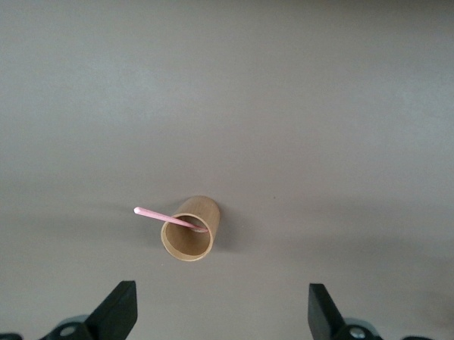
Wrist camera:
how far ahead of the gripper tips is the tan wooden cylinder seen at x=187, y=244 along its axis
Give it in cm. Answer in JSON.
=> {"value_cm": 34.5}
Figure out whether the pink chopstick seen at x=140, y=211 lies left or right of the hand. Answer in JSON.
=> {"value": "left"}
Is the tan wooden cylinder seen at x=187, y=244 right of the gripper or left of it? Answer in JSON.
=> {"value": "left"}
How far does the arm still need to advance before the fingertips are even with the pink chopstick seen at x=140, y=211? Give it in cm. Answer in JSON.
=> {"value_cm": 21.0}
